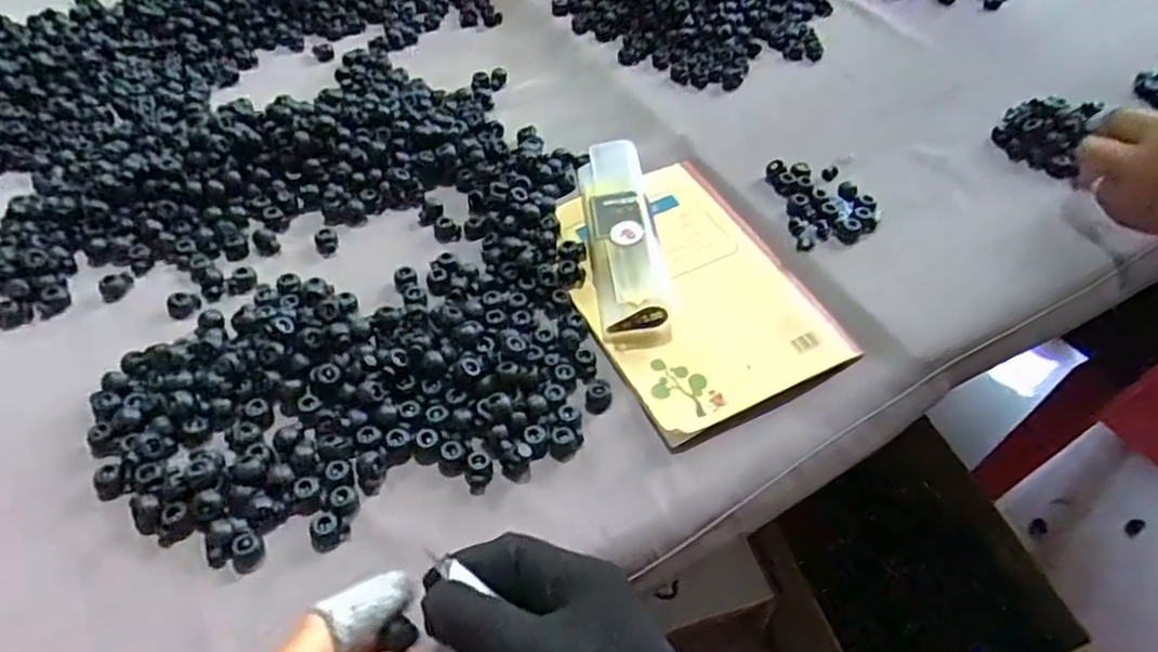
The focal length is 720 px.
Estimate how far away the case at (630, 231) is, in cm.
48.2
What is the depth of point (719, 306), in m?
0.48
